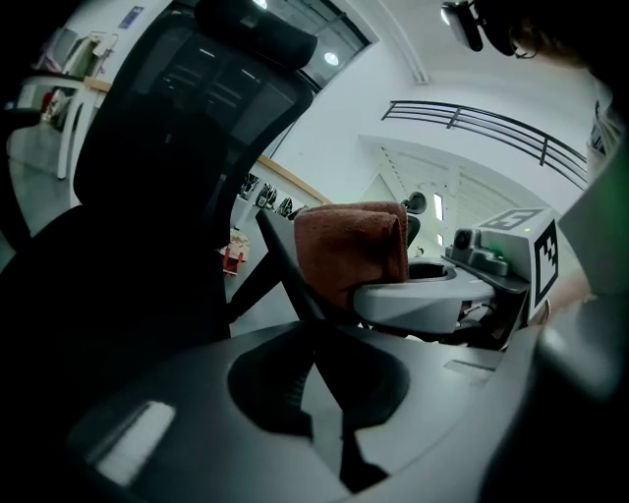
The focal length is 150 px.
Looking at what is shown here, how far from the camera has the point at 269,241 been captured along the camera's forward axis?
0.633 feet

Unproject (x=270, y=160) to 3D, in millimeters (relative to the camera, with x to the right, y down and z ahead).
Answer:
(-134, -273, 414)

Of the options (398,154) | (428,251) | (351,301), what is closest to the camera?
(351,301)

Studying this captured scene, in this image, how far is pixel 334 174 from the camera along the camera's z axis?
3085 mm

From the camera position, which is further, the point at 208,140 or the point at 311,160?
the point at 311,160

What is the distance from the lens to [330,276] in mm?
108

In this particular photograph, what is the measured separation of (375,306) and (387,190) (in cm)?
507.0

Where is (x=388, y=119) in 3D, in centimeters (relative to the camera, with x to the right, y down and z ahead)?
(163.0, -282.4, 243.4)

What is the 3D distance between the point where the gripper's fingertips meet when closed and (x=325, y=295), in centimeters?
1.7

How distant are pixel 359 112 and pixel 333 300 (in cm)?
377.7

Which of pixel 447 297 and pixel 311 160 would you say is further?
pixel 311 160

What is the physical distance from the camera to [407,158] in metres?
2.682

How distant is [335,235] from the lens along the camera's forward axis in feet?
0.327

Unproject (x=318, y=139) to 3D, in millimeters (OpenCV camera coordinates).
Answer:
(95, -2111, 2488)

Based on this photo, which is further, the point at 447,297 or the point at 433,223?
the point at 433,223

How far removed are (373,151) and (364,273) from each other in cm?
410.3

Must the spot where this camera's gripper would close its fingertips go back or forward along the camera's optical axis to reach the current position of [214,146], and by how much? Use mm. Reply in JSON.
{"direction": "forward", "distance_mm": 158}

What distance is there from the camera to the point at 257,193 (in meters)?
1.322

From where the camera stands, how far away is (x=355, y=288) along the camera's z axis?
103mm

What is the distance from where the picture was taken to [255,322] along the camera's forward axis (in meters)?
0.792

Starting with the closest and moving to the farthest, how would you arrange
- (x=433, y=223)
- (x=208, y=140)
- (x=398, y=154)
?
(x=208, y=140) < (x=398, y=154) < (x=433, y=223)

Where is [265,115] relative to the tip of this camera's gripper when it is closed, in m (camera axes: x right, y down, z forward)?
(-0.131, -0.395, 0.186)

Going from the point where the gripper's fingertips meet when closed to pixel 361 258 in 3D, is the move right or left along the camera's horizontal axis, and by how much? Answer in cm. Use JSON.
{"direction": "right", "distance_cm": 2.4}

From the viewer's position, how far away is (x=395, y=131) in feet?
6.815

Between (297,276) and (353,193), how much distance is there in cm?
392.9

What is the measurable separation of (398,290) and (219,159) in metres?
0.418

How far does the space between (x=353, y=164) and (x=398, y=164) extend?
4.055ft
